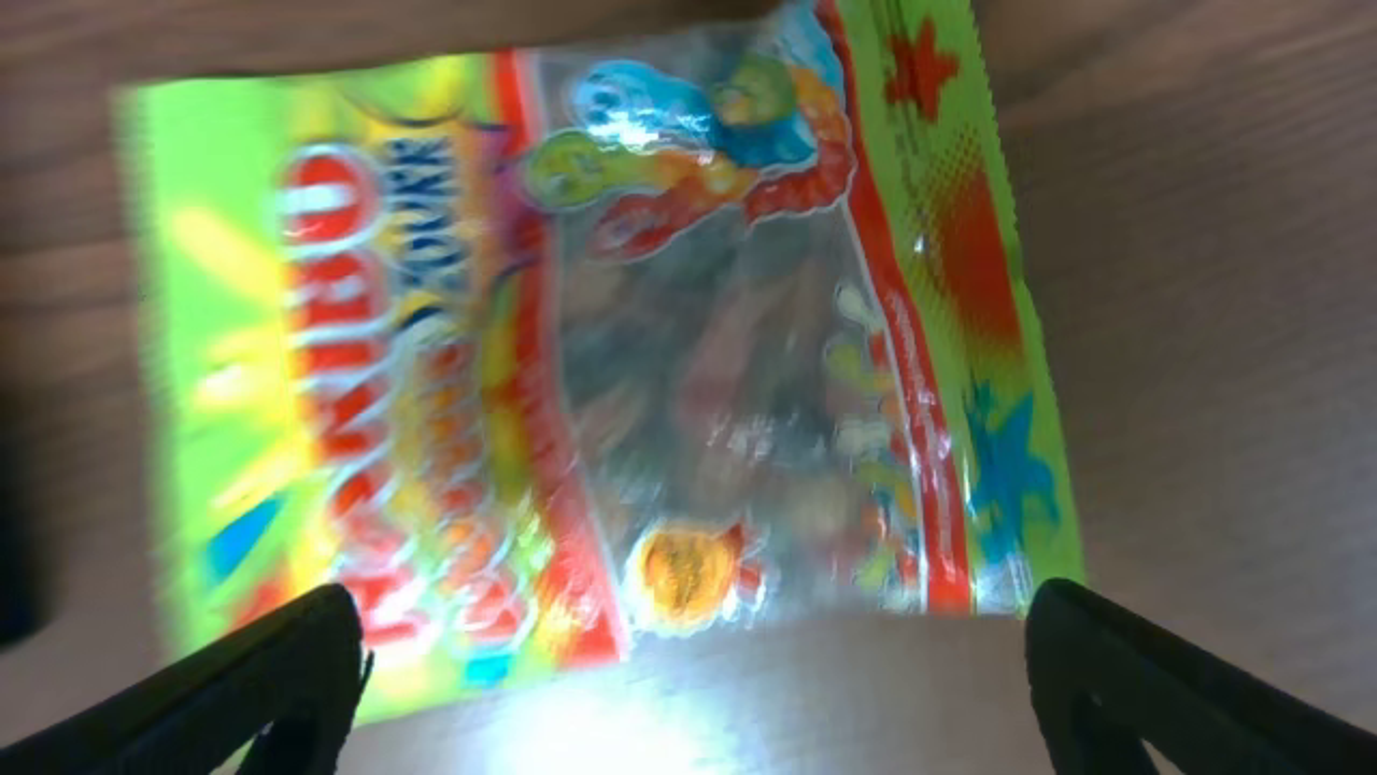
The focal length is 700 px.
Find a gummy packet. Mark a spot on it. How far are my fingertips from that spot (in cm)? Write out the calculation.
Where the fingertips would meet: at (680, 640), depth ≈ 9.5 cm
Gummy packet: at (594, 362), depth ≈ 14.0 cm
Ahead = object depth - fingertip depth = 14.0 - 9.5 = 4.5 cm
Right of the fingertips ≈ -1.7 cm
Down from the fingertips ≈ -3.9 cm
Distance = √(ahead² + right² + down²) = √(4.5² + (-1.7)² + (-3.9)²) = 6.2 cm
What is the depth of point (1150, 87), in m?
0.162
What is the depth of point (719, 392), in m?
0.138
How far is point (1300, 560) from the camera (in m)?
0.160
